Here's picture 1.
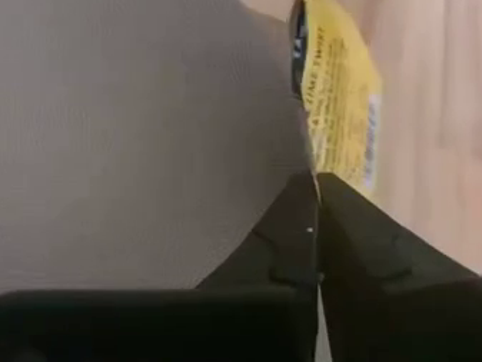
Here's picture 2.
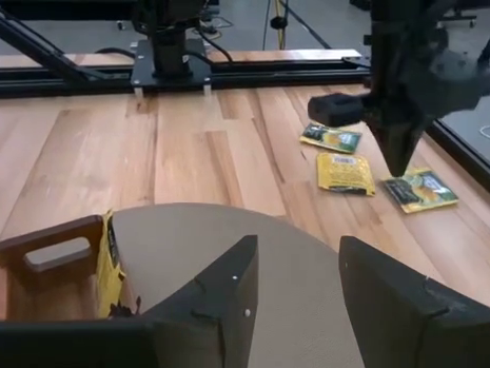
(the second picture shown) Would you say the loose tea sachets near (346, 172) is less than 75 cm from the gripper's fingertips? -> Yes.
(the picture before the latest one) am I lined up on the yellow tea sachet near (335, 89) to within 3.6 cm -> Yes.
